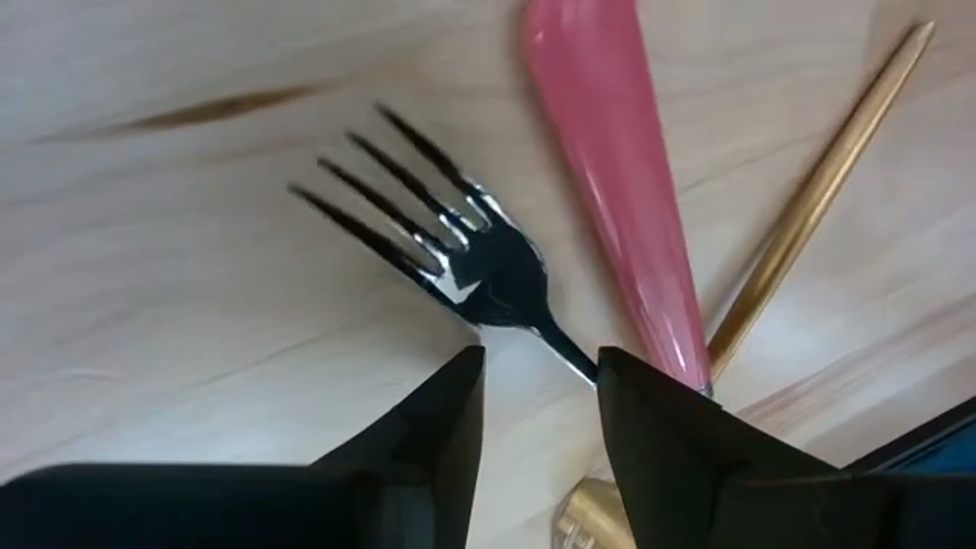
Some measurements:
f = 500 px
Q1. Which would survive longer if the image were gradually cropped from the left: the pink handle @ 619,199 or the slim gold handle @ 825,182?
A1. the slim gold handle

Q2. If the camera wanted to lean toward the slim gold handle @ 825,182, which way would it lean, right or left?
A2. right

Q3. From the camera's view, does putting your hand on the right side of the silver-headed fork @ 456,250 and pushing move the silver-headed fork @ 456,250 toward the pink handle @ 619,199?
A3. no

